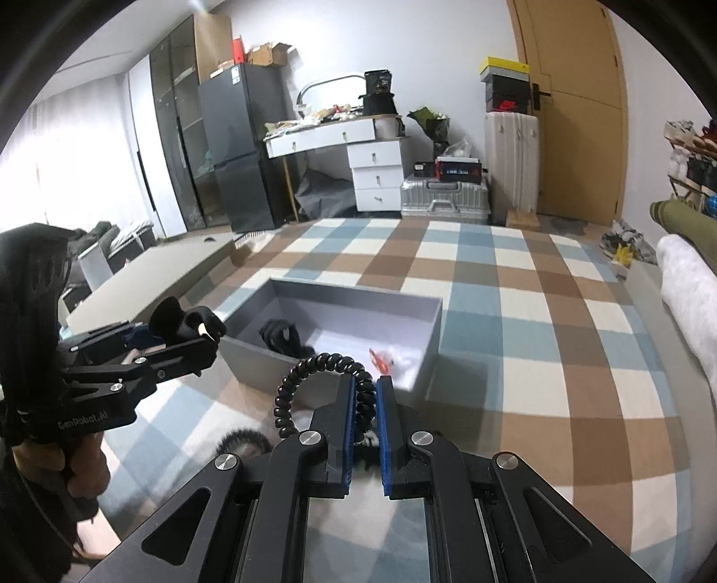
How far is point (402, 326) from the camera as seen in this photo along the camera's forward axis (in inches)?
9.82

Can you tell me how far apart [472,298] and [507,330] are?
66 millimetres

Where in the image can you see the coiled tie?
(314, 381)

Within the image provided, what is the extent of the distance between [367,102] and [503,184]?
94.9 centimetres

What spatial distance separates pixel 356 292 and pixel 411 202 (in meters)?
1.292

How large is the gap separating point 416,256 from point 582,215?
6.811 ft

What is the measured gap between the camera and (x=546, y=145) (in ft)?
4.562

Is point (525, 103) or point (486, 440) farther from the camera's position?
point (525, 103)

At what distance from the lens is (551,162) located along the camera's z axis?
1446 millimetres

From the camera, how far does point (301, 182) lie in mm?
1953

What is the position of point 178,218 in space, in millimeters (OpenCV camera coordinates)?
(-2028, -999, 2339)

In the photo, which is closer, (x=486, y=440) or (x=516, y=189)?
(x=486, y=440)

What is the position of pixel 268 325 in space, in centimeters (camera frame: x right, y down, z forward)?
(-9.2, 1.3, 24.7)

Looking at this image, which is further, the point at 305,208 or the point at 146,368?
the point at 305,208

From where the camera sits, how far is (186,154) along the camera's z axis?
1.852m

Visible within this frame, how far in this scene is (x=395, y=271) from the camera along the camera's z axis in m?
0.390

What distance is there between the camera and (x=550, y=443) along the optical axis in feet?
0.522

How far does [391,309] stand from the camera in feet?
0.799
